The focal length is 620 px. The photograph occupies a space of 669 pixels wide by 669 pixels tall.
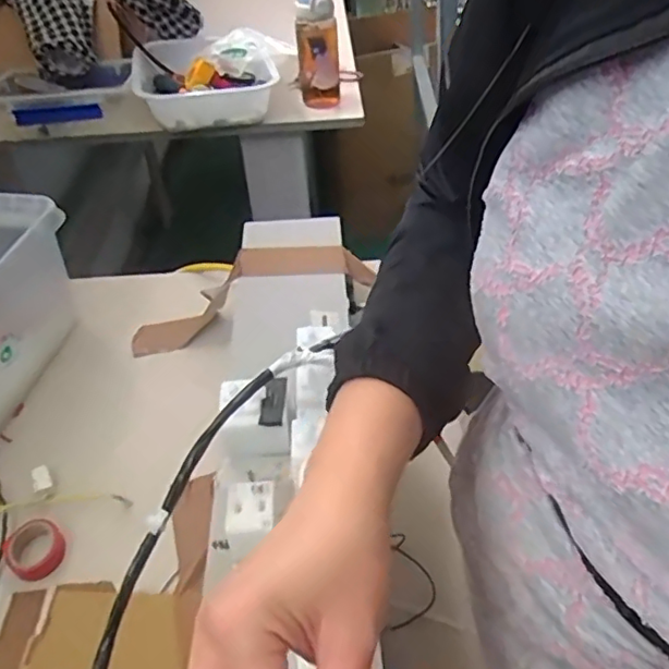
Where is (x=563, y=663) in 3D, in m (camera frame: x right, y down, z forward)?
(0.115, 0.165, 0.312)

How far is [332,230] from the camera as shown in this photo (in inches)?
27.45

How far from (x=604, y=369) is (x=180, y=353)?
0.528 metres

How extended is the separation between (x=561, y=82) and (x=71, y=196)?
2.009 metres

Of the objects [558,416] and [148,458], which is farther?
[148,458]

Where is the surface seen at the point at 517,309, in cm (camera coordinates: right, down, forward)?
(7.5, -1.0, 25.0)

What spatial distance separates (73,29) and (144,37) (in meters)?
0.146

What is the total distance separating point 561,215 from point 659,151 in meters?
0.044

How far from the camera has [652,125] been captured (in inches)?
7.82

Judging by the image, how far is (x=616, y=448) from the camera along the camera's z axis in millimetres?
217

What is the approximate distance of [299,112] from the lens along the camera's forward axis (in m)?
1.278

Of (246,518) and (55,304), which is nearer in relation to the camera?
(246,518)

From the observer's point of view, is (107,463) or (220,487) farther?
(107,463)

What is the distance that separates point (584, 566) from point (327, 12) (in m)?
1.061

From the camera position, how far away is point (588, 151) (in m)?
0.219

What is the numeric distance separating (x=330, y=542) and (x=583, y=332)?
0.438 feet

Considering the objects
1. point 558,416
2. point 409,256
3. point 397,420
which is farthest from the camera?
point 409,256

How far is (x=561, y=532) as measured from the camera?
309mm

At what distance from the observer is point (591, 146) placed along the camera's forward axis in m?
0.219

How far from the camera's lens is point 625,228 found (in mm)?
209

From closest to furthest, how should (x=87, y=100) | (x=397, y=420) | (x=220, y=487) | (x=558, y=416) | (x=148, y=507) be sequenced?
(x=558, y=416), (x=397, y=420), (x=220, y=487), (x=148, y=507), (x=87, y=100)

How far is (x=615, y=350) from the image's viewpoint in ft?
0.694

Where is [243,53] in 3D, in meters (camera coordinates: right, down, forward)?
(-0.179, -0.553, 1.206)
